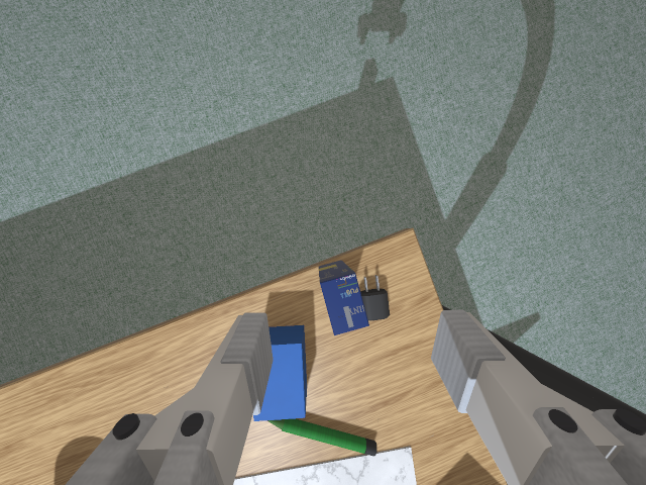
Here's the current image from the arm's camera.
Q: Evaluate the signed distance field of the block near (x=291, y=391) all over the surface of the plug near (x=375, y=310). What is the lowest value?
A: 6.4 centimeters.
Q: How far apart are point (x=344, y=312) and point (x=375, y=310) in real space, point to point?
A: 8.8 centimeters.
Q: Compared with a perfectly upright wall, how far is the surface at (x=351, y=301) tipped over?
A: 90 deg.
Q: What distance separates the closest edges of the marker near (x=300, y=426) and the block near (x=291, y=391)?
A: 2.7 centimeters.
